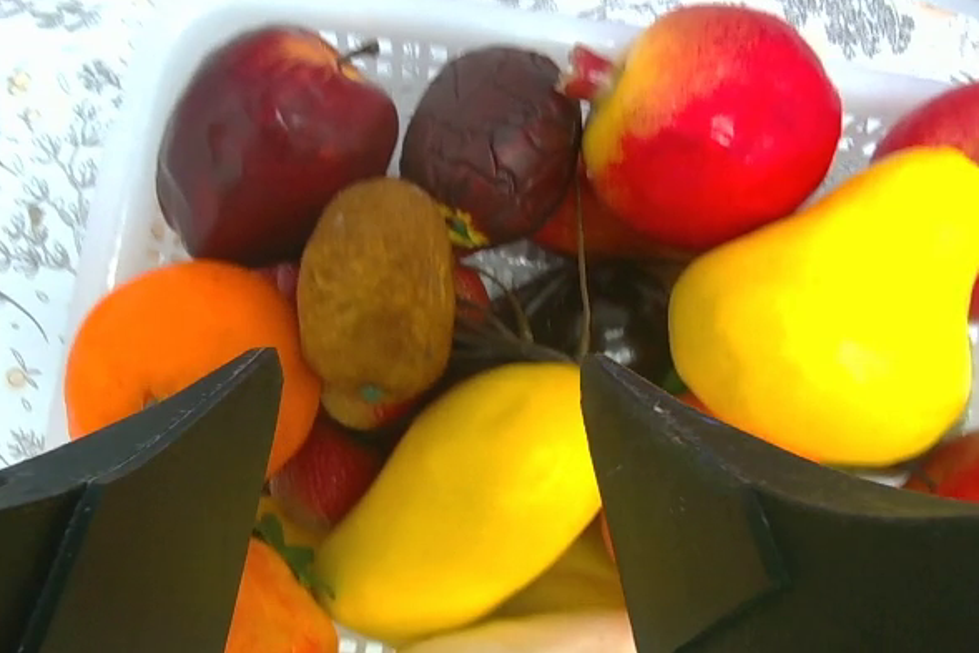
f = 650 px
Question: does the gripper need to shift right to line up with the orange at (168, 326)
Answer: Nope

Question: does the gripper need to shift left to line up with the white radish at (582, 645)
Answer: Nope

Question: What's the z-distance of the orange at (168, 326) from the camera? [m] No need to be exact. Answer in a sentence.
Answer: The depth of the orange at (168, 326) is 0.18 m.

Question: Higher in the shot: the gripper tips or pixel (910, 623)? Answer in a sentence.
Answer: The gripper tips are higher in the shot.

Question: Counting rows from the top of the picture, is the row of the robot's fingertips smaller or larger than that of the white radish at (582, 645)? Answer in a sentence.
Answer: The row number is smaller for the robot's fingertips.

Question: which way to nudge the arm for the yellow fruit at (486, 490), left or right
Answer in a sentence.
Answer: Relative to my fingers, the yellow fruit at (486, 490) is on my right.

